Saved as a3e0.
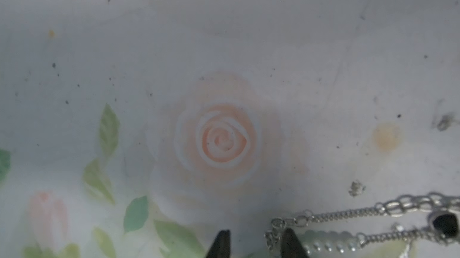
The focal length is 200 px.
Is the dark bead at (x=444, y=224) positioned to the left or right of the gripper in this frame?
right

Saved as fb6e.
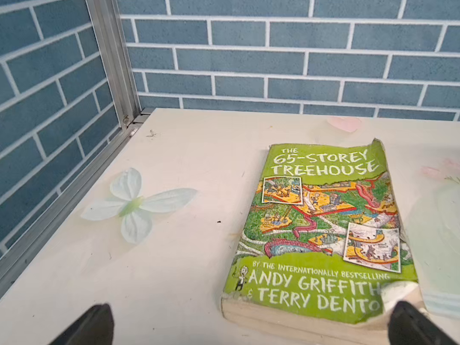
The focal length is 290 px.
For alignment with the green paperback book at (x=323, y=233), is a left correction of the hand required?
nope

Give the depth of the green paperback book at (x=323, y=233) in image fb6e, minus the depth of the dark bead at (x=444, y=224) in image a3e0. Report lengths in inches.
6 inches

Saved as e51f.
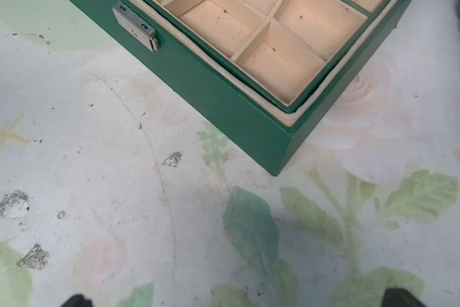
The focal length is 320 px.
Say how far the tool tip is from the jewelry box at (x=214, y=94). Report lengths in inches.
5 inches

